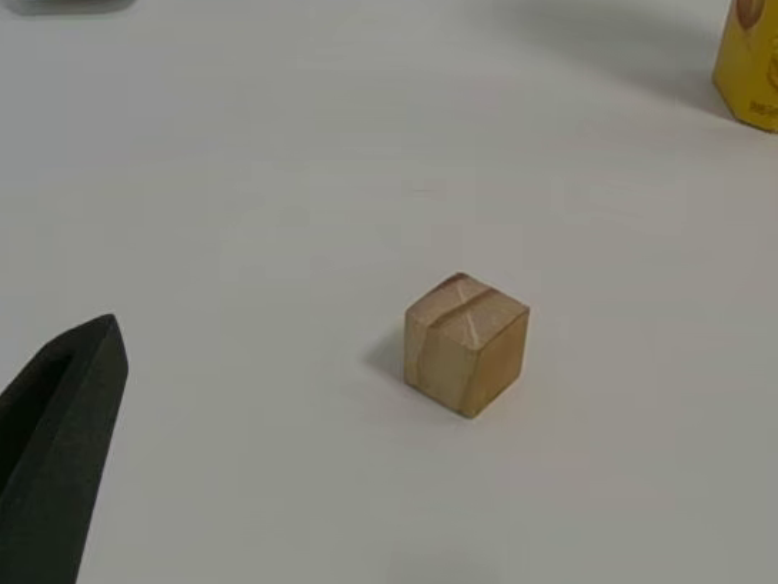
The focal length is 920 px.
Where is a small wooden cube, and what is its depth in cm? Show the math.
Location: (464, 344)
Opposite edges: (429, 399), (494, 288)
Size in the image = sqrt((494 - 429)^2 + (399 - 288)^2) = 129 px
Actual size ≈ 3.5 cm
Distance from the camera = focal length * actual size / size in the image = 920 * 3.5 / 129 = 25.0 cm
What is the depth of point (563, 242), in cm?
31.8
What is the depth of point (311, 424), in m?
0.251
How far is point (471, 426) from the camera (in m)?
0.251
